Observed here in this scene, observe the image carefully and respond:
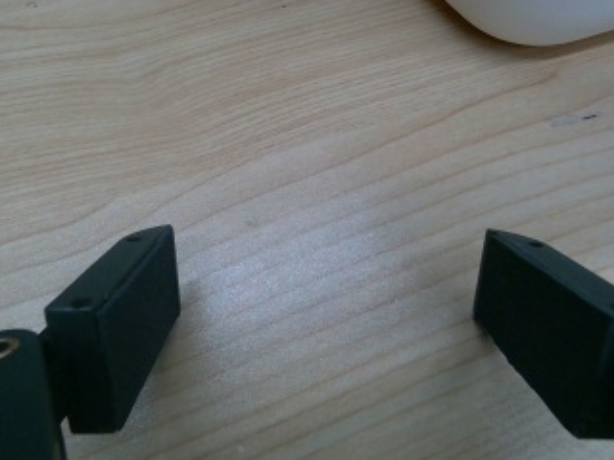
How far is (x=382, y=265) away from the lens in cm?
11.2

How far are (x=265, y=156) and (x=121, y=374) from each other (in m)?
0.079

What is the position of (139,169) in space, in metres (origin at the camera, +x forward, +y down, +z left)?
(0.122, -0.018, 0.050)

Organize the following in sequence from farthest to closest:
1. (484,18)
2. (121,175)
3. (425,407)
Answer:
(484,18), (121,175), (425,407)

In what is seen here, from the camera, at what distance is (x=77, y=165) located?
12.2 centimetres

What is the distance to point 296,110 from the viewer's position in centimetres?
13.7

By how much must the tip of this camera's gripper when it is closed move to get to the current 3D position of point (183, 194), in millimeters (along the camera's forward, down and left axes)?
(5, -18, 40)

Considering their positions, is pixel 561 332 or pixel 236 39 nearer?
pixel 561 332

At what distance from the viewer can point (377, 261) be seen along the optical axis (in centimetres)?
11.2

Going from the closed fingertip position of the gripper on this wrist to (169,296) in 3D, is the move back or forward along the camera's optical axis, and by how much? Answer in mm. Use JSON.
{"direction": "back", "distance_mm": 28}

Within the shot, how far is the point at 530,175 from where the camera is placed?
0.424 ft

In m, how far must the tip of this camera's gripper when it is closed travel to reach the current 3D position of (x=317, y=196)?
0.019

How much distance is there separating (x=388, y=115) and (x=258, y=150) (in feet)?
0.147

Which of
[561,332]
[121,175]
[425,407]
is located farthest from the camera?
[121,175]

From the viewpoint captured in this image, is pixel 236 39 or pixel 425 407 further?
pixel 236 39

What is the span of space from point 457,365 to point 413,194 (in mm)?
49

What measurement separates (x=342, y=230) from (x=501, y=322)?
4.7cm

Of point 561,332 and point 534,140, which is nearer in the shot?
point 561,332

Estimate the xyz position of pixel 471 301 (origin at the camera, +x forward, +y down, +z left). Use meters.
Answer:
(0.108, 0.018, -0.042)

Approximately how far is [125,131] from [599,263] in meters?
0.143

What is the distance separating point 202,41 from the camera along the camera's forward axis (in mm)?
151

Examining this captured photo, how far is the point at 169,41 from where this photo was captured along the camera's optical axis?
150 millimetres

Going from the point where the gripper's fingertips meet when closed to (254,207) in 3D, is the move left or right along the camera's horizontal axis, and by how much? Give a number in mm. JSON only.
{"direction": "left", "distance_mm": 19}

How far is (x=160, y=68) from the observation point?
143mm

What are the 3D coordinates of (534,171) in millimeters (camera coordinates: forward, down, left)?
(130, -18, -69)

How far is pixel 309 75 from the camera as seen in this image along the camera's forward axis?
145 mm
